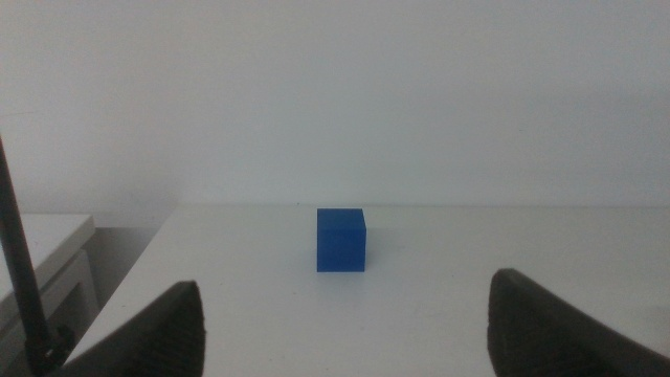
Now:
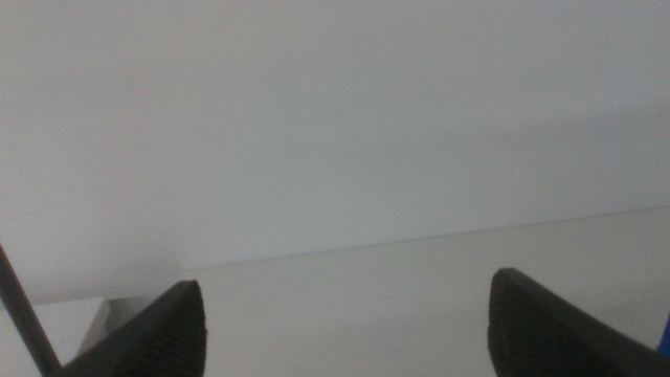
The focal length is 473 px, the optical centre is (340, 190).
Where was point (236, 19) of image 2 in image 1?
out of view
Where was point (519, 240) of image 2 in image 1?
[549, 219]
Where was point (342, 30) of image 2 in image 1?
out of view
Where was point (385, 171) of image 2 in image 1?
[413, 120]
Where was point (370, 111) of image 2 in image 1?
[406, 48]
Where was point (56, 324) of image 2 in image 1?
[34, 229]
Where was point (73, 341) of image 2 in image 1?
[48, 244]
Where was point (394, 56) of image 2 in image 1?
out of view
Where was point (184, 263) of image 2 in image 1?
[183, 195]
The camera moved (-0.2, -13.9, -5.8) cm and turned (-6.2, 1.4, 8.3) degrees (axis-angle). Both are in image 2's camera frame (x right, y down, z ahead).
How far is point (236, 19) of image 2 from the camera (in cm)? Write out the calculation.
Match in image 1: out of view, so can't triangulate
Depth ≈ 54.3 cm
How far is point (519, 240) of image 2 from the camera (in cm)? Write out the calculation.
Match in image 1: (549, 219)
Lens distortion: small
With the camera's turn undone = (549, 219) rotated by (6.2, -1.4, -8.3) degrees = (534, 138)
Disparity in y = 138 - 240 = -102 px
Pixels from centre = 138 - 190 = -52 px
Depth = (focal length × move down - pixels from centre × move ahead) / disparity = (473 × (-13.9) - (-52) × (-5.8)) / (-102) = (-6574.7 - 301.6) / (-102) = -6876.3 / (-102) = 67.4 cm
